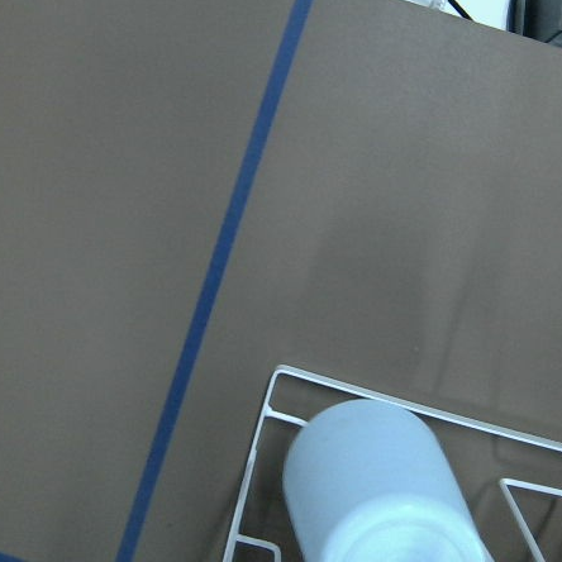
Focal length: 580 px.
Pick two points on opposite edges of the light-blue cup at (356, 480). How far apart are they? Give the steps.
Actual size: about 7.1 cm
Edges: (284, 480), (456, 480)
Size in pixels = 456 - 284 = 172 px
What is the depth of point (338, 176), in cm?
34.8
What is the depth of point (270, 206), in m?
0.350
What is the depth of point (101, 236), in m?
0.354
